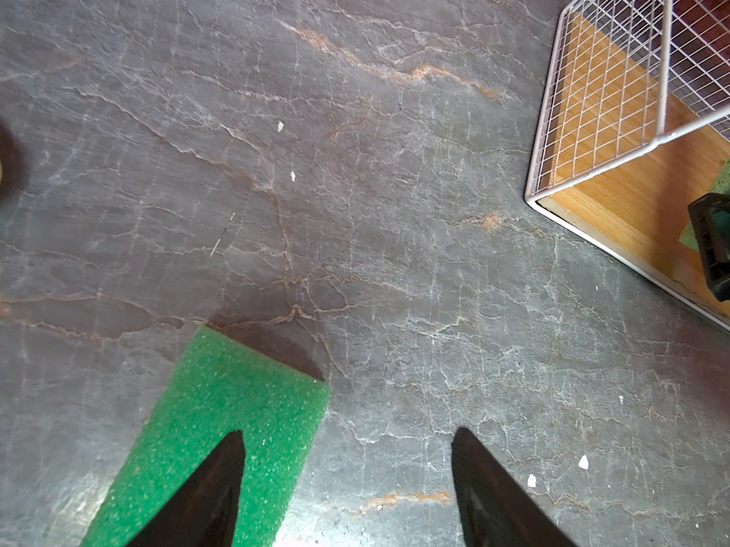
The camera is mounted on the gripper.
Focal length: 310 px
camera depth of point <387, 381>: 180 millimetres
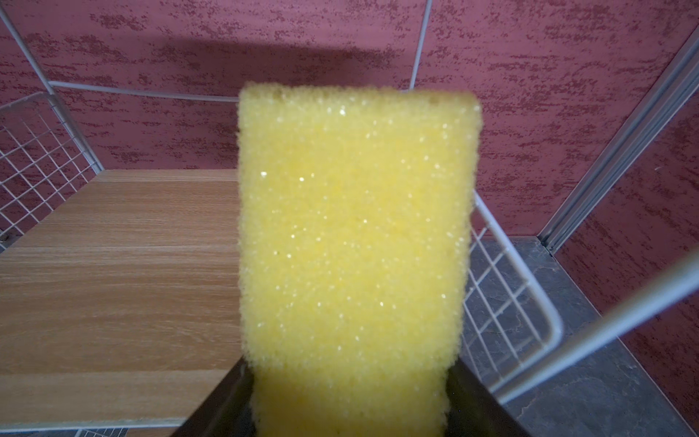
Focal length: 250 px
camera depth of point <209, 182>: 231 millimetres
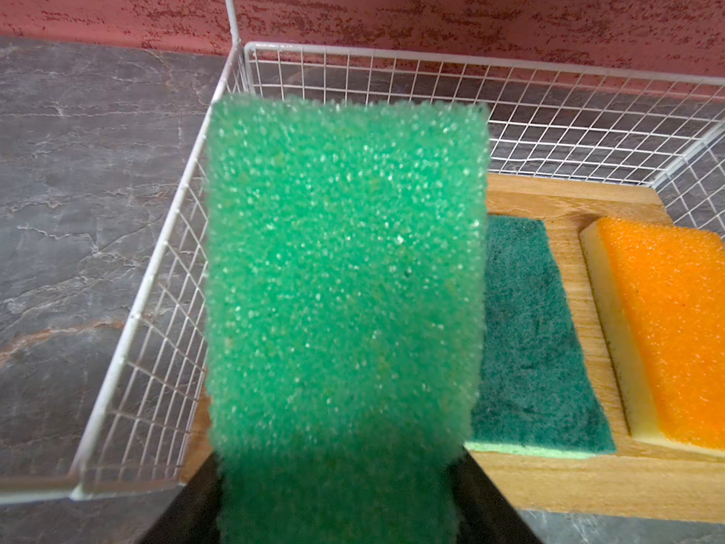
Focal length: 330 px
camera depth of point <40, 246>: 194 millimetres
